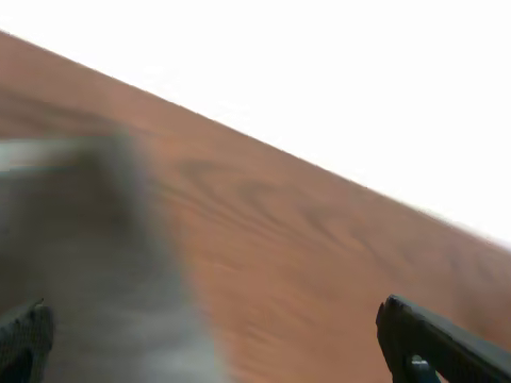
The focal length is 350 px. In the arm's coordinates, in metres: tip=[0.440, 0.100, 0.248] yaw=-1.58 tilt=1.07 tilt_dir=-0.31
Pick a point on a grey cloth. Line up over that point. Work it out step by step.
Grey cloth: pixel (33, 245)
Going straight down, the gripper lands at: (70, 367)
Error right in the picture: about -0.054 m
Error up in the picture: about 0.099 m
Picture right, in the arm's axes = (cos(yaw), sin(yaw)) = (cos(-1.58), sin(-1.58)) = (-0.009, -1.000)
Picture up, in the arm's axes = (-sin(yaw), cos(yaw)) = (1.000, -0.009)
Move = error right * picture right + error up * picture up = -0.054 * (-0.009, -1.000) + 0.099 * (1.000, -0.009) = (0.099, 0.053) m
Goal = tip + move = (0.440, 0.100) + (0.099, 0.053) = (0.539, 0.153) m
Distance to move = sqrt(0.099^2 + 0.053^2) = 0.112 m
Lined up already (within 0.02 m)? 0.112 >= 0.02, so no
